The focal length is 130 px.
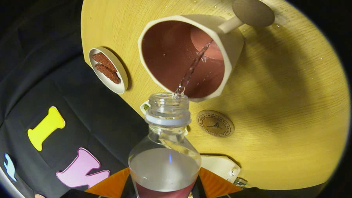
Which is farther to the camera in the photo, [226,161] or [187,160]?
[226,161]

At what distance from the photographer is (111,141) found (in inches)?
21.00

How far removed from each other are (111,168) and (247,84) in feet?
2.144

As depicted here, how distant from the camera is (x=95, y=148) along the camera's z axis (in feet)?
1.596

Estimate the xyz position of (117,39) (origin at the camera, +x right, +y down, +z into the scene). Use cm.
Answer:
(-14.2, -18.3, 27.3)

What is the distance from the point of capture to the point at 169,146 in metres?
0.090

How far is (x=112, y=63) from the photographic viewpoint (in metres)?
0.334

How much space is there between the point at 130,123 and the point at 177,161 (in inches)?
22.73

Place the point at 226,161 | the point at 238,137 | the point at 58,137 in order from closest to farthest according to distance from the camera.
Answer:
the point at 238,137
the point at 226,161
the point at 58,137

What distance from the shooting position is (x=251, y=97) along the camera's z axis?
185 mm

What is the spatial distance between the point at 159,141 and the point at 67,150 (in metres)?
0.670

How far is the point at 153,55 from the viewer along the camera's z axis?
0.382 feet

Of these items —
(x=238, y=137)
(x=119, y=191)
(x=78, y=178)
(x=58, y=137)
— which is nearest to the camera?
(x=119, y=191)

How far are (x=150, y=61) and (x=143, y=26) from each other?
15.4 cm

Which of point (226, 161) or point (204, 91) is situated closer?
point (204, 91)

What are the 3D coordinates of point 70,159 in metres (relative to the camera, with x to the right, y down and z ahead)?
(-0.524, 0.324, 0.407)

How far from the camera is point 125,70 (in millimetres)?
345

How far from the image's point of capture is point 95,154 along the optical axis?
1.554 ft

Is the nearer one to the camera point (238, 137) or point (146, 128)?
point (238, 137)

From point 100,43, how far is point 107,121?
431 mm

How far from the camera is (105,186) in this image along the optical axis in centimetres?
7.1

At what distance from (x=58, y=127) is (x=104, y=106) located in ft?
0.987

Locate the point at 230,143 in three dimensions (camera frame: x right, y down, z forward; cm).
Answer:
(15.0, 13.1, 30.7)
